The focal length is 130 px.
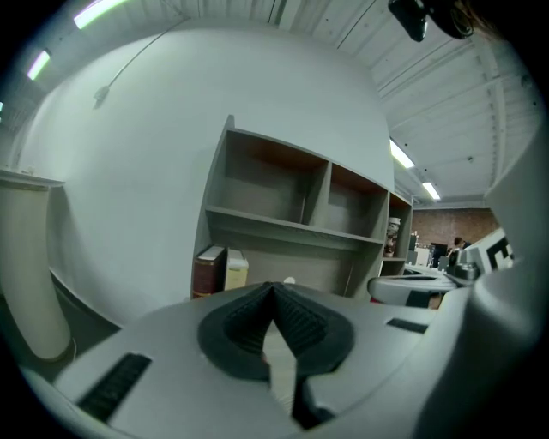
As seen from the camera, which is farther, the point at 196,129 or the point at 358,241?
the point at 358,241

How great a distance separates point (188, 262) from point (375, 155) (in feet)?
3.43

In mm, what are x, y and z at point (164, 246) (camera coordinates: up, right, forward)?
(-93, -376, 361)

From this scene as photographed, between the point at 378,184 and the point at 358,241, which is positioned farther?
the point at 358,241

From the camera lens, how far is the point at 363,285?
17.13 inches

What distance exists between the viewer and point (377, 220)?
1.447ft

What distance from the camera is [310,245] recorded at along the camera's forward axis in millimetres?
481

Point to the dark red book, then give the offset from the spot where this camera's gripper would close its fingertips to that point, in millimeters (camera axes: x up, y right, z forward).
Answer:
(208, 268), offset (-53, -150, 141)

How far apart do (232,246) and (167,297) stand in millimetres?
335

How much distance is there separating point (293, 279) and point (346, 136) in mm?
717

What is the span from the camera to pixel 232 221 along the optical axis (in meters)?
0.39

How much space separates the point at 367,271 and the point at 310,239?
0.28 metres

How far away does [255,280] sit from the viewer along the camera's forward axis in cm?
43.1

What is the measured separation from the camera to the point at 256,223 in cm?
41.0

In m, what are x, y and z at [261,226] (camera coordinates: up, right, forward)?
(-0.024, -0.041, 0.415)

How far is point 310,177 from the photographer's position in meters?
0.45

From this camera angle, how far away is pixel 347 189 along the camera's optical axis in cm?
51.5

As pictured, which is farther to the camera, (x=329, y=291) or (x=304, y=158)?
(x=329, y=291)
